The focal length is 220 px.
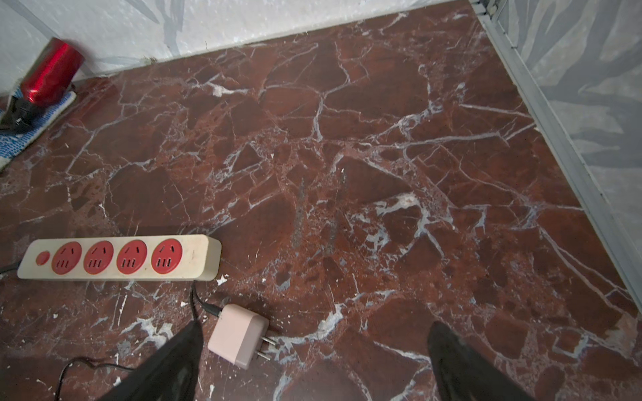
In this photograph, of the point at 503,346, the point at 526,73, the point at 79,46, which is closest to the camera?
the point at 503,346

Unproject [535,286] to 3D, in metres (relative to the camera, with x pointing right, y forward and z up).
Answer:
(0.220, 0.223, -0.078)

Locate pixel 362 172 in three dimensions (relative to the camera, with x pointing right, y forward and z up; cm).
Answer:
(6.3, 29.4, 3.6)

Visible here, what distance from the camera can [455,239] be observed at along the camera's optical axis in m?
0.249

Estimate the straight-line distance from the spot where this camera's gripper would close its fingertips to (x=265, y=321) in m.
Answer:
0.163

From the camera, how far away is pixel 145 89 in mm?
416

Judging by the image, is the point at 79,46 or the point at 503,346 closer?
the point at 503,346

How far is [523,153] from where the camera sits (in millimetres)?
273

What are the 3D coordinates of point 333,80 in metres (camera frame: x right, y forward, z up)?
(0.032, 0.358, 0.181)

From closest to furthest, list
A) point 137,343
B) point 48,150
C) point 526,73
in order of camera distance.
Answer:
point 137,343 → point 526,73 → point 48,150

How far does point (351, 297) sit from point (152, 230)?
0.273 meters

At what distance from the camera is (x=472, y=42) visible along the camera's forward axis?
34.6 cm

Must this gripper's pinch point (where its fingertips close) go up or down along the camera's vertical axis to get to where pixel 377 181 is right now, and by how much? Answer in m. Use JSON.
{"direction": "up", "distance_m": 0.075}

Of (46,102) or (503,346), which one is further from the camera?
(46,102)

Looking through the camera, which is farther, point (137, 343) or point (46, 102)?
point (46, 102)

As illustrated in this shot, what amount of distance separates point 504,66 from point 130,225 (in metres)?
0.568

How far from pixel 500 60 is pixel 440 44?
0.281ft

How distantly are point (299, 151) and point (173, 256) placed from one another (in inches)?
7.75

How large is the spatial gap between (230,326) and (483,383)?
0.216 metres

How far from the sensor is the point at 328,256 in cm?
26.2

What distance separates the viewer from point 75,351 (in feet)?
0.861

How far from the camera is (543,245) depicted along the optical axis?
235 mm

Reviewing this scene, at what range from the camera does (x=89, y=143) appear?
385 mm

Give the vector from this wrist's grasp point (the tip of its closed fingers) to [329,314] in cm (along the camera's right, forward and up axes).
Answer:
(1.6, 14.5, -6.1)

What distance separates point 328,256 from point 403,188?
121 millimetres

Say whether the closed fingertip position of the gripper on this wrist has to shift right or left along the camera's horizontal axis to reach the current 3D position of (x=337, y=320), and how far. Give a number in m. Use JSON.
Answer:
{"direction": "right", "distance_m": 0.024}

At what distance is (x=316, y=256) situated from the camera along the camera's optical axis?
0.865ft
